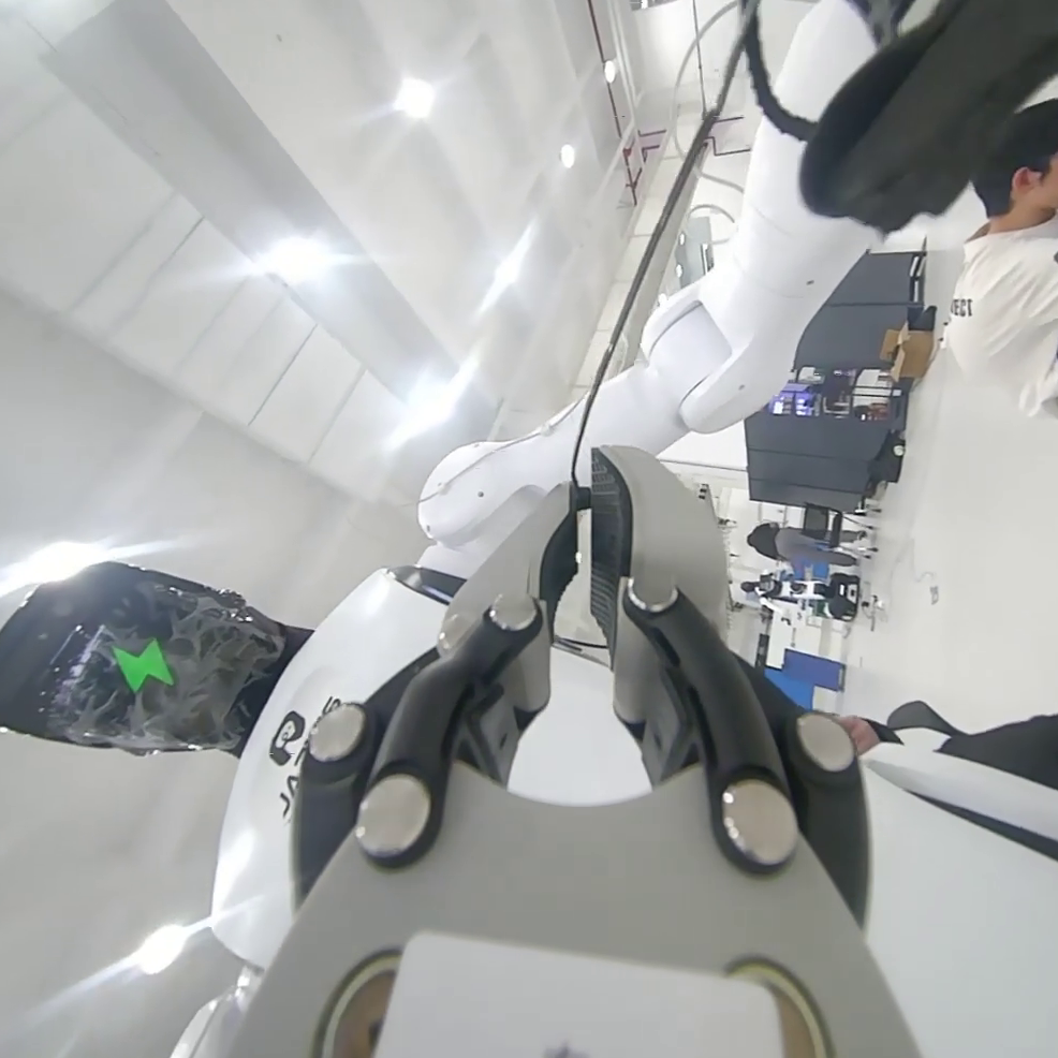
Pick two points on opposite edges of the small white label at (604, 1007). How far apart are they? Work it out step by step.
True size ≈ 3.7 cm
Edges: (388, 1007), (775, 1007)
Size in the image = 775 − 388 = 387 px
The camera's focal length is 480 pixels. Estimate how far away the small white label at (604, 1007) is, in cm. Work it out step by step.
Distance = focal length × true size / size in the image = 480 × 3.7 / 387 = 4.6 cm
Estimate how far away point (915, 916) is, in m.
0.259
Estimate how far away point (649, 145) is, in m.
5.782
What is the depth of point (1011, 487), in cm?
220.7
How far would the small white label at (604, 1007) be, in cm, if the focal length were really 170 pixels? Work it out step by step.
Distance = focal length × true size / size in the image = 170 × 3.7 / 387 = 1.6 cm
